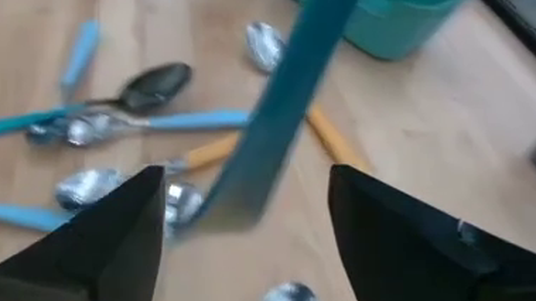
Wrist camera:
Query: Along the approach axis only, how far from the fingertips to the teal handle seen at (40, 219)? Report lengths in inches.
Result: ~5.7 inches.
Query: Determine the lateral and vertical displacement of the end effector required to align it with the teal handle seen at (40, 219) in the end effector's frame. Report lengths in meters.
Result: 0.112 meters to the left, then 0.112 meters down.
